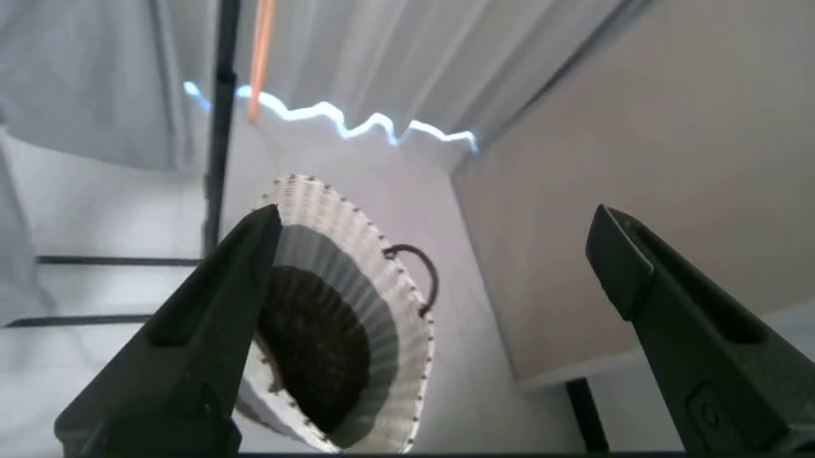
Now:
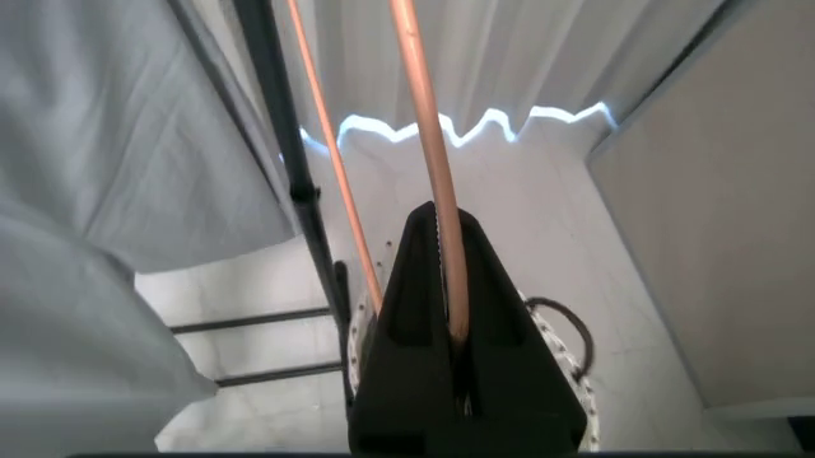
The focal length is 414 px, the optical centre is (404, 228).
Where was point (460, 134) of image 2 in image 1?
[348, 127]
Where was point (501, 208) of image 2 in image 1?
[374, 198]
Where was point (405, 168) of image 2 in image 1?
[291, 146]
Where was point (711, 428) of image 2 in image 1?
[517, 398]
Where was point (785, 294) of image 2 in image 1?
[574, 285]
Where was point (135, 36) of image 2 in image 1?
out of view
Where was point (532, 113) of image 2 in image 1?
[412, 125]
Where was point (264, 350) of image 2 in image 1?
[105, 293]
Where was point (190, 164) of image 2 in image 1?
[100, 38]
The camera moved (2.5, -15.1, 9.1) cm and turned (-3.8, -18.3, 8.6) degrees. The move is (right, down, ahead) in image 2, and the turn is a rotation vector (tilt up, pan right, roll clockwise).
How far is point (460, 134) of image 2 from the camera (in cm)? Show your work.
Same point in image 1: (348, 127)
Lens distortion: small
Corrected for the turn = (348, 127) rotated by (3.8, 18.3, -8.6) degrees = (464, 97)
Shift in y = 97 - 134 = -37 px
Pixels from centre = 97 - 228 = -131 px
Depth = (focal length * move down - pixels from centre * move ahead) / shift = (414 * (-15.1) - (-131) * 9.1) / (-37) = (-6251.4 - (-1192.1)) / (-37) = -5059.3 / (-37) = 136.7 cm
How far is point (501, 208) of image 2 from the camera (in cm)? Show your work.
Same point in image 1: (374, 198)
Lens distortion: small
Corrected for the turn = (374, 198) rotated by (3.8, 18.3, -8.6) degrees = (502, 164)
Shift in y = 164 - 208 = -44 px
Pixels from centre = 164 - 228 = -64 px
Depth = (focal length * move down - pixels from centre * move ahead) / shift = (414 * (-15.1) - (-64) * 9.1) / (-44) = (-6251.4 - (-582.4)) / (-44) = -5669 / (-44) = 128.8 cm
